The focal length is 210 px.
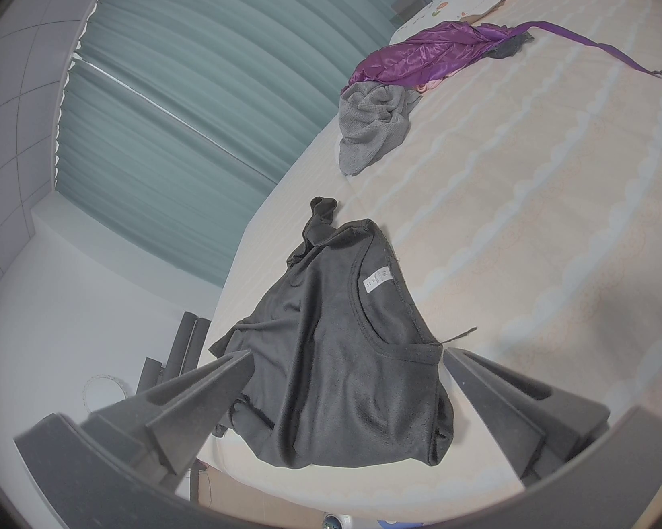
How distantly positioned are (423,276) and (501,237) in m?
0.077

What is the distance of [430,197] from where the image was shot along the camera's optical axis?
215 millimetres

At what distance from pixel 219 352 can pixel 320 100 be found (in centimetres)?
157.5

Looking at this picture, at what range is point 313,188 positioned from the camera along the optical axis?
23.21 inches

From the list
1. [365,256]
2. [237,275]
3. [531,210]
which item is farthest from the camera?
[237,275]

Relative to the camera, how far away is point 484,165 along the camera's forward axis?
0.168 metres

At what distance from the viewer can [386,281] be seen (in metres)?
0.207

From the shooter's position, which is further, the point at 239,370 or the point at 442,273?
the point at 442,273

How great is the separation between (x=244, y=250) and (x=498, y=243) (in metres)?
1.088

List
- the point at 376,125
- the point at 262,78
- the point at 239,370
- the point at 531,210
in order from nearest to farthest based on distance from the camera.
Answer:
the point at 239,370 → the point at 531,210 → the point at 376,125 → the point at 262,78

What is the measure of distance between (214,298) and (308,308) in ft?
8.496

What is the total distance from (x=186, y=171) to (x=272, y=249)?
5.085 ft

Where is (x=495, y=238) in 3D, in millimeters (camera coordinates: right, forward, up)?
(134, 140, 20)

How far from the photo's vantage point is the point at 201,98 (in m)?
1.100

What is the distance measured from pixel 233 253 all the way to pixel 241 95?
1.512m

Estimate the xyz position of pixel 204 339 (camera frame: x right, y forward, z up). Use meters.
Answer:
(-1.420, 2.087, -0.854)

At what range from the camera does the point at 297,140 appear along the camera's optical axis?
1417 mm

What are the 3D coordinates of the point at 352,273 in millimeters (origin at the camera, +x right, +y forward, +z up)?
(26, 260, -11)

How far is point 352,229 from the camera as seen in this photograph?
0.847ft

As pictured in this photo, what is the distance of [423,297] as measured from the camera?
6.93 inches

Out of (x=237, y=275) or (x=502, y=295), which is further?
(x=237, y=275)

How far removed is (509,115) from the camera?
15.5cm
